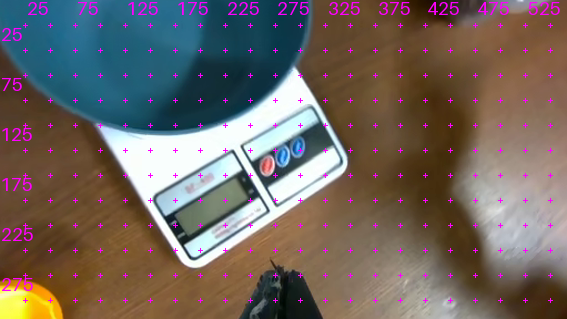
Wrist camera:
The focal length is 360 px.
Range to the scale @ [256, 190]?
27.5 cm
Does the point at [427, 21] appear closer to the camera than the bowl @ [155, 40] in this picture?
nope
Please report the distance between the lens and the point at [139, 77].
24.8 cm
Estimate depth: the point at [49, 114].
27.1 cm
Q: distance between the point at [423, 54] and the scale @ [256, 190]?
21.5 cm
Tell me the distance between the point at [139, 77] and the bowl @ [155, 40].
3.0 cm
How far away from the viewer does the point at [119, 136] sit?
25.7 cm
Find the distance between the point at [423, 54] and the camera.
34.9 cm
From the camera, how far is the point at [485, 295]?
32.0 cm
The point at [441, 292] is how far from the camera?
31.2 cm
